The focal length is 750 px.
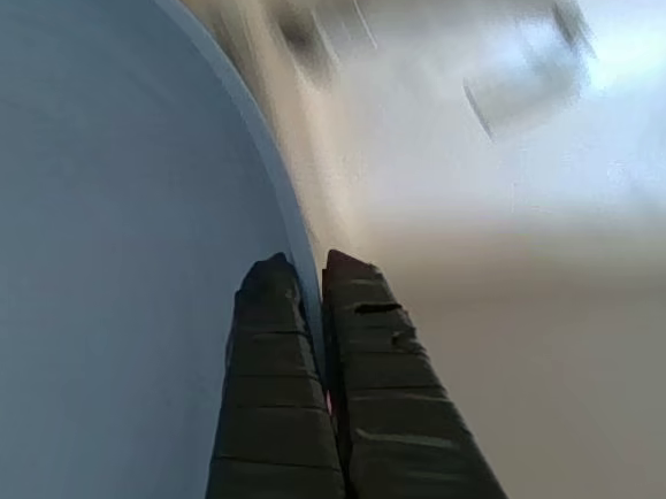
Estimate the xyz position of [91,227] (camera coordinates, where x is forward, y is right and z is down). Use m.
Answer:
(0.169, -0.056, -0.005)

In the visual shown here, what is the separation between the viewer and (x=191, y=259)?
160 mm

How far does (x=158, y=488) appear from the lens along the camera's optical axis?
0.535 feet

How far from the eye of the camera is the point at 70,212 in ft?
0.557

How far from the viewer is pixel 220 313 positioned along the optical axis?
0.159 m

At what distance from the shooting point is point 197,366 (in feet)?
0.524

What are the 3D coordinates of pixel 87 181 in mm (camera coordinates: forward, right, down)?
(167, -57, -16)

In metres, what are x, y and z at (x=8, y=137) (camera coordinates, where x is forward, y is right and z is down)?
(0.170, -0.077, -0.026)

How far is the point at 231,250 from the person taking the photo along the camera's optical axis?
0.507 feet

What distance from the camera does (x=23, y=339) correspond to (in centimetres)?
17.4

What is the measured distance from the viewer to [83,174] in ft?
0.549

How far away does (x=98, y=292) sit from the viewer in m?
0.169
